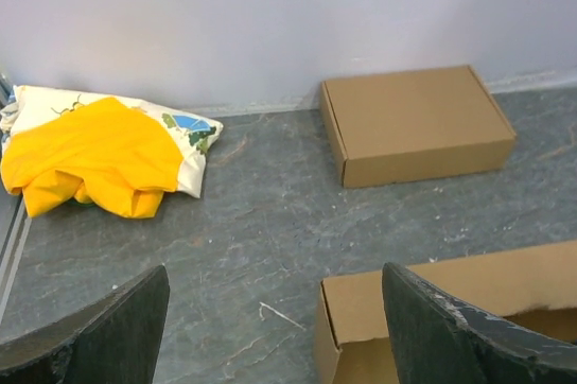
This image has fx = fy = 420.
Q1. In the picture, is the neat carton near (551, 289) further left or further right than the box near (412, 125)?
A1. Right

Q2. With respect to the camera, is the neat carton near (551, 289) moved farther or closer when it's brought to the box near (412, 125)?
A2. Farther

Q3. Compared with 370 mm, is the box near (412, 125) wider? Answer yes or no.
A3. No

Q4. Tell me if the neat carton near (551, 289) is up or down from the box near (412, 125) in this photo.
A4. Down

